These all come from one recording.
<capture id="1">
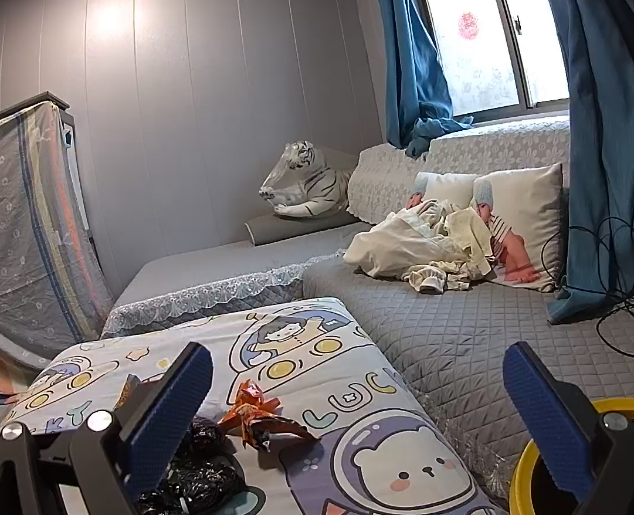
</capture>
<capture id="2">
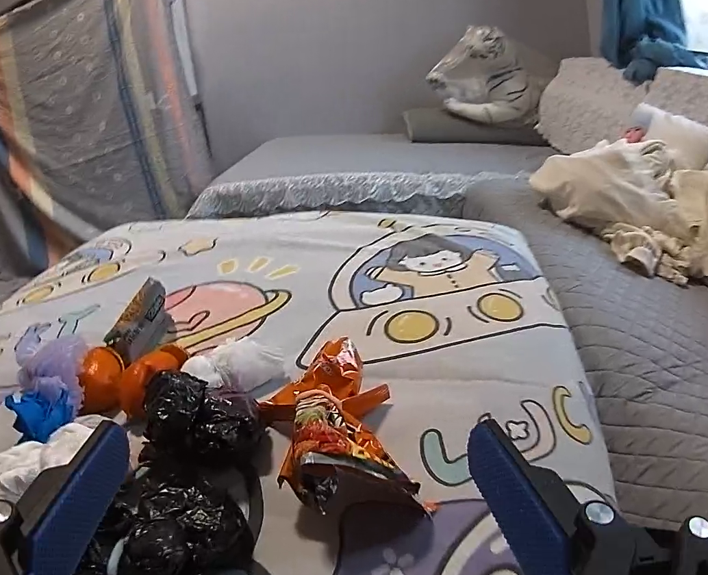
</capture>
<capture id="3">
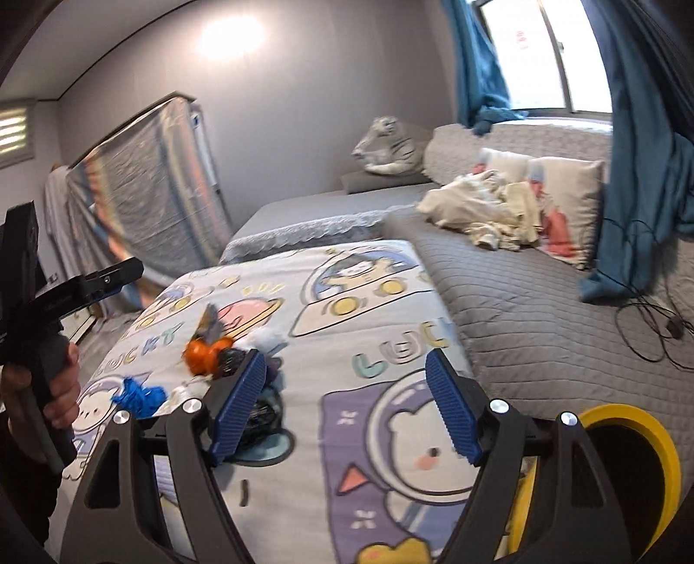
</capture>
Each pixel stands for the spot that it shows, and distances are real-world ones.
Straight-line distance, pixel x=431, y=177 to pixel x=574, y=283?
1.67 m.
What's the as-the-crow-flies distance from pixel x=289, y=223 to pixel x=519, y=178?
1.25 m.
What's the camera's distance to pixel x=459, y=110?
1.46 m.
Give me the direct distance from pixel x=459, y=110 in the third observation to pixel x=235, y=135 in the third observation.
1.85 m.
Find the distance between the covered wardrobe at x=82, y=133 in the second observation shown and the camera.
1.68 m.
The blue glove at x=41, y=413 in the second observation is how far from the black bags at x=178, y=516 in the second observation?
0.15 m.
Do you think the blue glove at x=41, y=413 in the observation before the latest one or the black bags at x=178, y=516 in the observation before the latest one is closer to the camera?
The black bags.
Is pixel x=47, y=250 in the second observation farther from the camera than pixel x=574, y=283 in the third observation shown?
Yes.
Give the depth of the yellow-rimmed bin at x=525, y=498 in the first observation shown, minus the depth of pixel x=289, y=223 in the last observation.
-1.30 m.
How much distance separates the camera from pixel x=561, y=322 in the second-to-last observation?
0.38 m.
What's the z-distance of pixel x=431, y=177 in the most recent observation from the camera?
1.99 m.
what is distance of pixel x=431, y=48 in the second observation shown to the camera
1.98 m.
